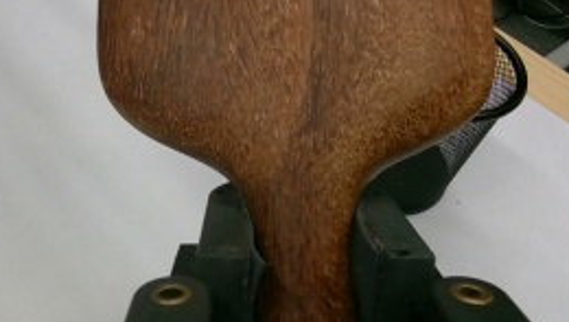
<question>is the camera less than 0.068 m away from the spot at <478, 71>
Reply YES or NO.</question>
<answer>NO</answer>
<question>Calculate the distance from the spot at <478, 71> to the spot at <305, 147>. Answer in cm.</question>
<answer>~3.6 cm</answer>
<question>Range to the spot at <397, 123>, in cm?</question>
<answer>Estimated at 8.9 cm.</answer>
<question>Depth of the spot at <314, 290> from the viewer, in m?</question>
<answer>Maybe 0.081 m.</answer>
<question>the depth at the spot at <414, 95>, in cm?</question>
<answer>That's 8.9 cm.</answer>
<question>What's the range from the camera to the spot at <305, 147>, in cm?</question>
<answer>8.7 cm, roughly.</answer>
